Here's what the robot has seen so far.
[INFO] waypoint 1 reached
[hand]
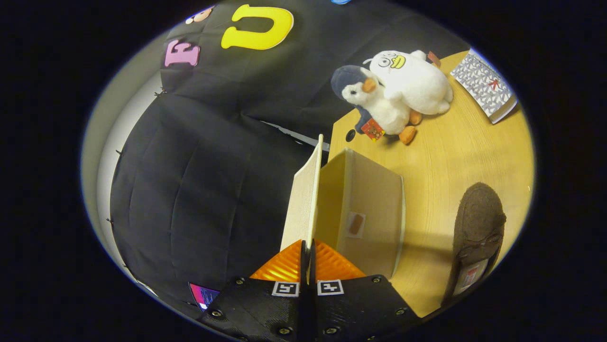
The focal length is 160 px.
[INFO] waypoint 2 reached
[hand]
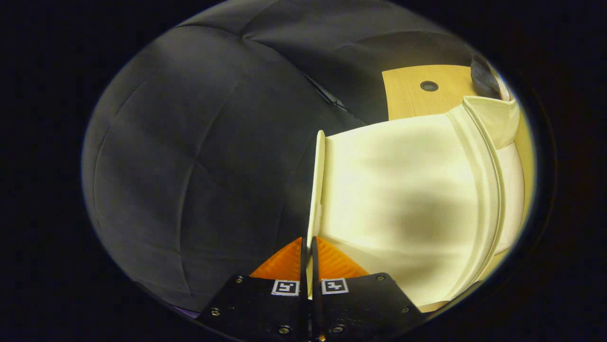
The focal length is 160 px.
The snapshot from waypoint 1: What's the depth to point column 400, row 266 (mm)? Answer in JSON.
{"value_mm": 216}
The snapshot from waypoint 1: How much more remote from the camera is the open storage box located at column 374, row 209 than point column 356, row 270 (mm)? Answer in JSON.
{"value_mm": 134}
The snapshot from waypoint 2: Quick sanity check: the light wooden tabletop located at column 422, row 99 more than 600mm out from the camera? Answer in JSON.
{"value": false}
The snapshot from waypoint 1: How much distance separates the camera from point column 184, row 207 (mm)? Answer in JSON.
{"value_mm": 658}
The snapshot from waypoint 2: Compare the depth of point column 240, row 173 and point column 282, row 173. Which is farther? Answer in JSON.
{"value": "point column 282, row 173"}
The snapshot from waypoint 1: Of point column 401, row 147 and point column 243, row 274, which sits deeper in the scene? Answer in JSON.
{"value": "point column 243, row 274"}
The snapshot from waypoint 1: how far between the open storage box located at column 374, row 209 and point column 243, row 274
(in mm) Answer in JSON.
{"value_mm": 956}
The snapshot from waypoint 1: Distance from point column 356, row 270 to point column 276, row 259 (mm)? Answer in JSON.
{"value_mm": 60}
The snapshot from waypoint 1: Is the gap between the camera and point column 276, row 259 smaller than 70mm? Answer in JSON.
{"value": false}
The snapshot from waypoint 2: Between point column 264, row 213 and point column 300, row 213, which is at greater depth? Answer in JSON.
{"value": "point column 300, row 213"}
